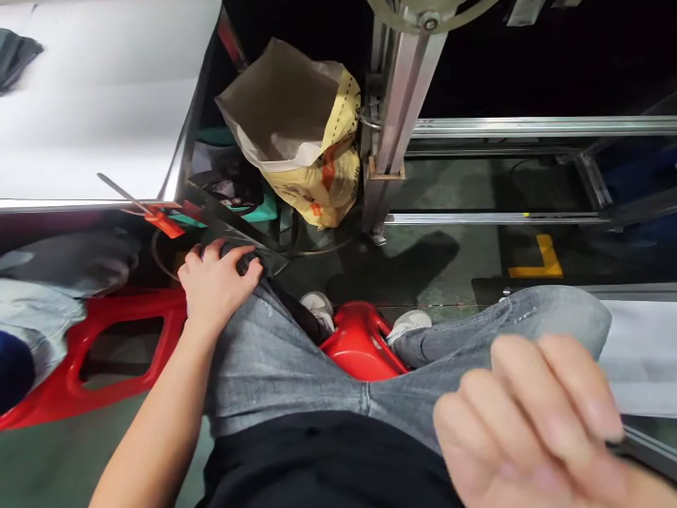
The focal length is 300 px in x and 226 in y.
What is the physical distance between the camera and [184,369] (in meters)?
0.384

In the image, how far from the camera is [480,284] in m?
1.090

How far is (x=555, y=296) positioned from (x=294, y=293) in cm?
84.7

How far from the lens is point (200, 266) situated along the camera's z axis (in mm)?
443

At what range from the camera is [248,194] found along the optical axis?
923mm

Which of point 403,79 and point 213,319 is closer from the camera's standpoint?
point 403,79

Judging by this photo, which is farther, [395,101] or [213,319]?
[213,319]

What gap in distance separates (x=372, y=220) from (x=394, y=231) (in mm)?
290

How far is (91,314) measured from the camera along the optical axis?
0.814 meters

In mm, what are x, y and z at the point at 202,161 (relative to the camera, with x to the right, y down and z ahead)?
(-483, -437, 1015)

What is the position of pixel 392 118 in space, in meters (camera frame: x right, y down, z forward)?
(0.070, -0.228, 0.348)

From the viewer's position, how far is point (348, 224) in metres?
1.119

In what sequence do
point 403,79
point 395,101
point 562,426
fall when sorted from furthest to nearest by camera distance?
point 395,101 > point 403,79 > point 562,426

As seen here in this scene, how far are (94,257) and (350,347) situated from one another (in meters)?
0.625

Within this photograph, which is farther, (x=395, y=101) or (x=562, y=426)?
(x=395, y=101)

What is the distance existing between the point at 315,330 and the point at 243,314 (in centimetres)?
27.9

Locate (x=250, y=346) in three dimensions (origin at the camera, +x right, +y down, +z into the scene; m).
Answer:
(-0.117, 0.161, 0.435)

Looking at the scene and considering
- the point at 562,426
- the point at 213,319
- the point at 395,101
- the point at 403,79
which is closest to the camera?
the point at 562,426

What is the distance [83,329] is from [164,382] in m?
0.566

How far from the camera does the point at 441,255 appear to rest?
1.097 meters

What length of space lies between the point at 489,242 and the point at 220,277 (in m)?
0.981

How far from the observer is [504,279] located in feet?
3.579

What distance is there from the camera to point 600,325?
0.426 meters
